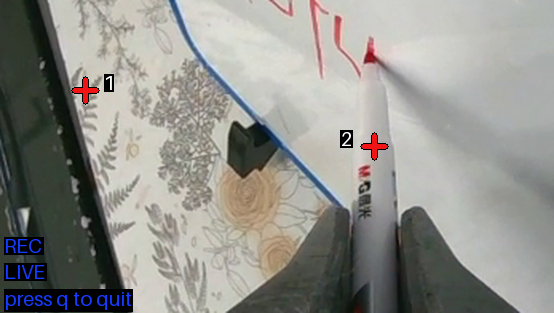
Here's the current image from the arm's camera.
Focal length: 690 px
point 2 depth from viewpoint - 16 centimeters
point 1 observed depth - 46 centimeters
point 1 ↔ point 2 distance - 34 centimeters
